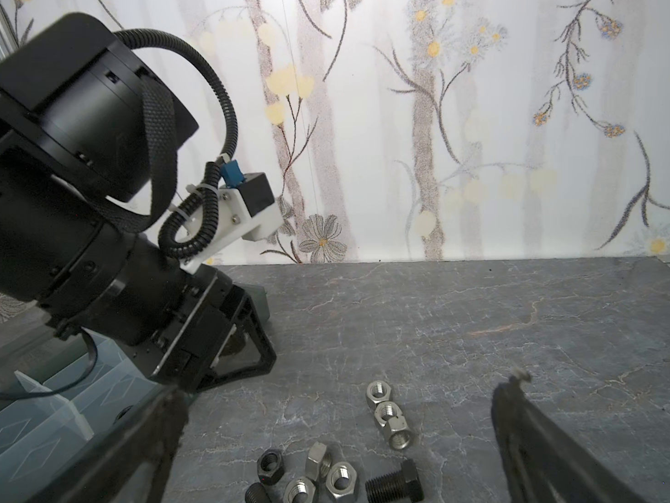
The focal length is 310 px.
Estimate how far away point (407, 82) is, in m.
0.492
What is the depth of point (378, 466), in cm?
26.1
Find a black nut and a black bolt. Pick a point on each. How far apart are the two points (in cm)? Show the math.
Black nut: pixel (270, 464), depth ≈ 27.7 cm
Black bolt: pixel (398, 485), depth ≈ 22.9 cm
Offset in the image plane ≈ 10.6 cm
Depth offset = 27.7 − 22.9 = 4.8 cm
Distance = √(offset in the image plane² + depth offset²) = √(10.6² + 4.8²) = 11.6 cm
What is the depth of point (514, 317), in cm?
38.6
